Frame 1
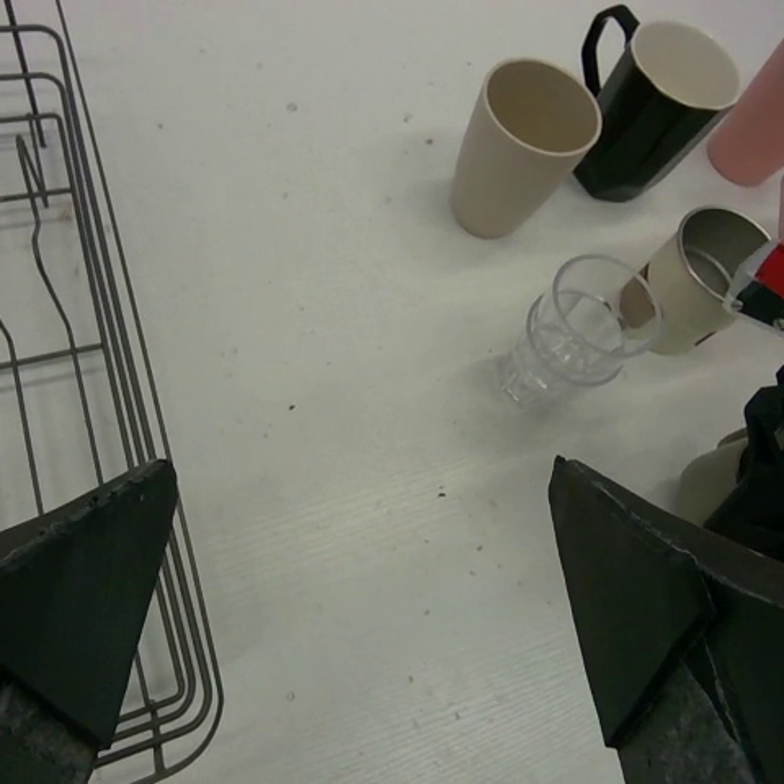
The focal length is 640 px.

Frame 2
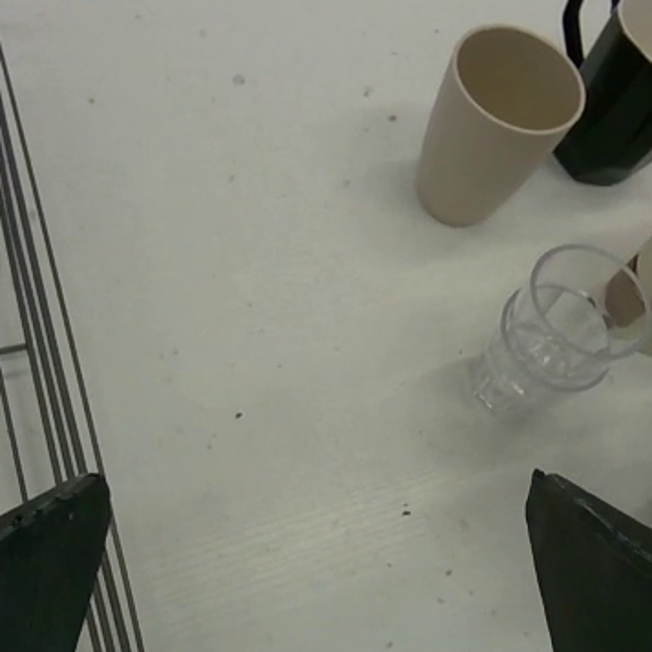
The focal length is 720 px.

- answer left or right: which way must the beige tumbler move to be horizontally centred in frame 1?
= left
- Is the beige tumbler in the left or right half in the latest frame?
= right
